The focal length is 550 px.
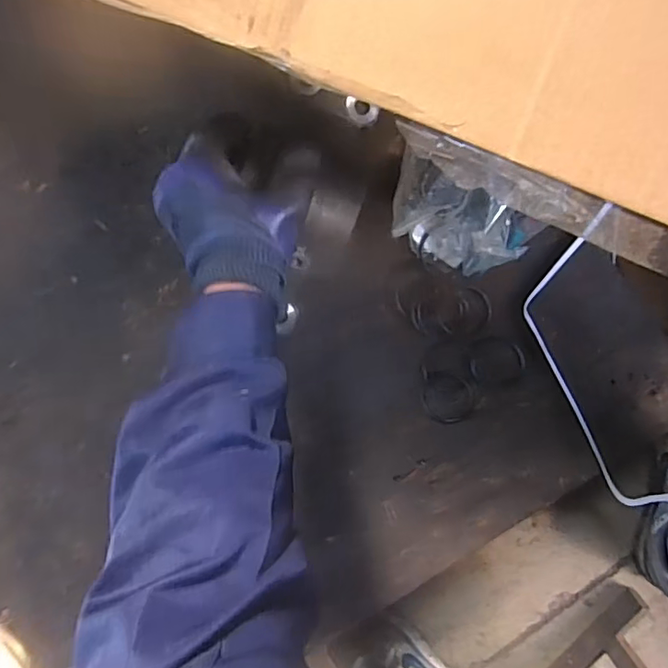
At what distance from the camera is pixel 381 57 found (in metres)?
0.249

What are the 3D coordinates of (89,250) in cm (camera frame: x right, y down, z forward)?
(-24.8, -9.0, 65.7)

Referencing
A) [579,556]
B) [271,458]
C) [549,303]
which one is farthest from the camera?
[579,556]

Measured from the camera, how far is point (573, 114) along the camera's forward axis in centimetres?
22.8

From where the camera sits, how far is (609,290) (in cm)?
46.7

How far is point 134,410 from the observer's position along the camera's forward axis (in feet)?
1.176

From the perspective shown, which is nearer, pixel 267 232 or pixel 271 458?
pixel 271 458

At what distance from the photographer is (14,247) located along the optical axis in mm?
685

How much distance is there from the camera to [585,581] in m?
0.637

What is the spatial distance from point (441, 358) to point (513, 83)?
1.085 feet

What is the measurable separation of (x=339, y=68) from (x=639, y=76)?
136 mm

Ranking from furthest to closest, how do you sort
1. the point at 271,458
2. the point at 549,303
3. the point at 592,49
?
the point at 549,303
the point at 271,458
the point at 592,49

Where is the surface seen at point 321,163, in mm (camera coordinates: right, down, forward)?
(-4, -129, 423)

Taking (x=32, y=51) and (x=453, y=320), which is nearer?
(x=453, y=320)

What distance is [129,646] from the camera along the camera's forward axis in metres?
0.269

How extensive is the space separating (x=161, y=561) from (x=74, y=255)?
0.454m

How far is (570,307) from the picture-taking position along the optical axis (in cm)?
48.4

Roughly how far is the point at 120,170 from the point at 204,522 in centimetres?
45.4

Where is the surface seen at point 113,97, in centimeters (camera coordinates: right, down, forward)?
(-21.6, -24.6, 62.7)

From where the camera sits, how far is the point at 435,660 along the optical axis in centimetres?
69.8

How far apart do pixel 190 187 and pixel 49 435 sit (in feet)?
1.384

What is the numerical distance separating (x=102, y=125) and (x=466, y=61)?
0.506 meters

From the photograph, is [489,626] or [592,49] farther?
[489,626]
